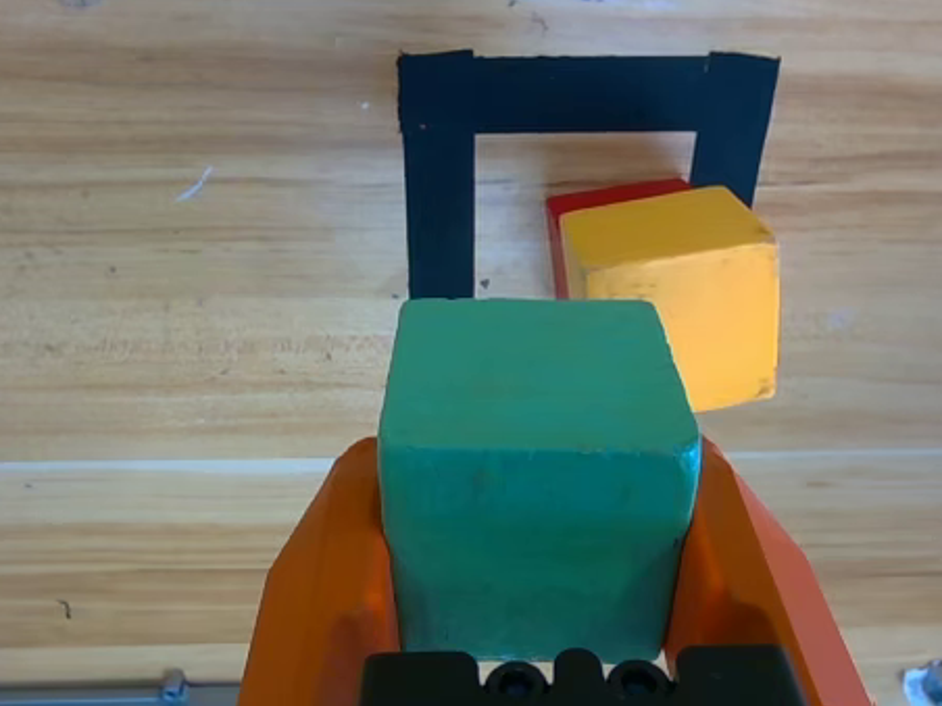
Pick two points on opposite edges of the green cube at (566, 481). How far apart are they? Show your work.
Actual size: about 4.2 cm
Edge pixels: (380, 481), (697, 481)
Size in pixels = 697 - 380 = 317 px
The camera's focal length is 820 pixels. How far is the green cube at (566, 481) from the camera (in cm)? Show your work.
Distance from the camera = focal length * actual size / size in pixels = 820 * 4.2 / 317 = 10.9 cm
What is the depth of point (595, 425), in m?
0.109
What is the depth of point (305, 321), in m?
0.256
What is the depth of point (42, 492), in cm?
28.7
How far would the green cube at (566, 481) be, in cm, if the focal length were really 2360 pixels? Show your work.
Distance from the camera = focal length * actual size / size in pixels = 2360 * 4.2 / 317 = 31.3 cm
